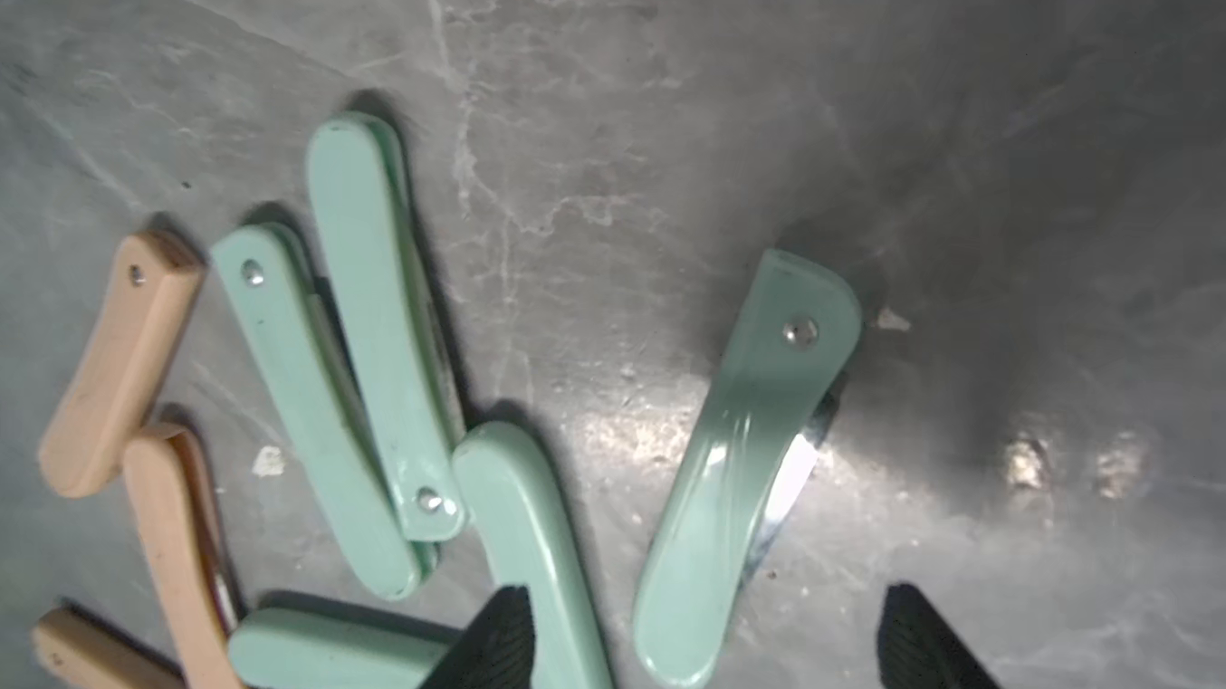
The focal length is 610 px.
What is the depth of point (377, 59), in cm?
13.9
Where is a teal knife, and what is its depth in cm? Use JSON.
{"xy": [742, 459], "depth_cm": 12.5}
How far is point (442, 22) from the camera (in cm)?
13.2
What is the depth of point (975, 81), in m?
0.106
